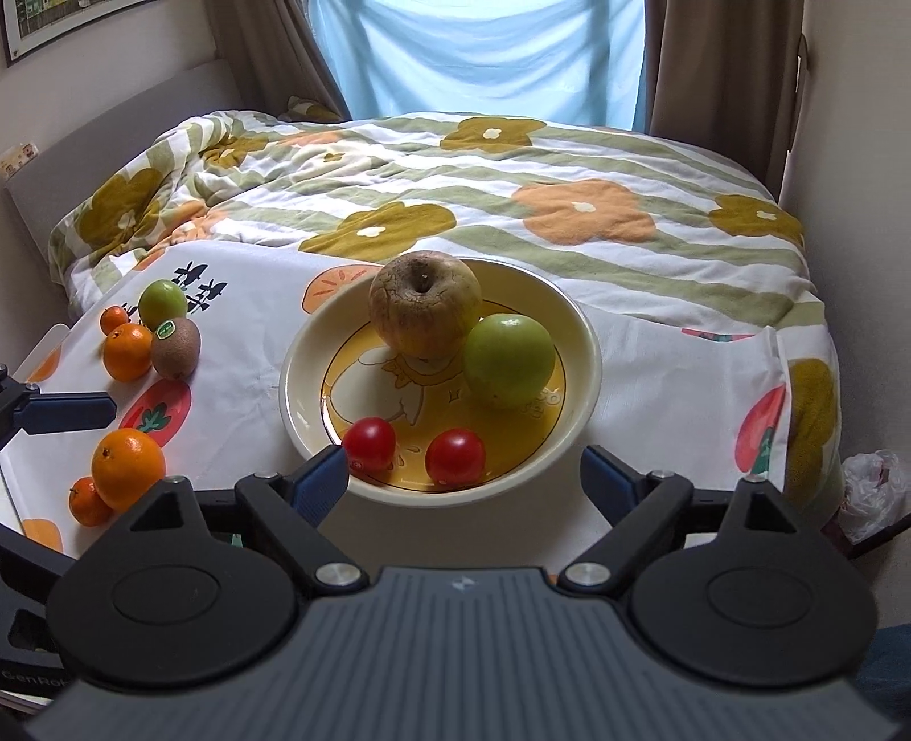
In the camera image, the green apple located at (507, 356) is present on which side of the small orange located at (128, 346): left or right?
right
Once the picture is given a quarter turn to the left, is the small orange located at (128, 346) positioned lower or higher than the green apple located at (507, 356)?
lower
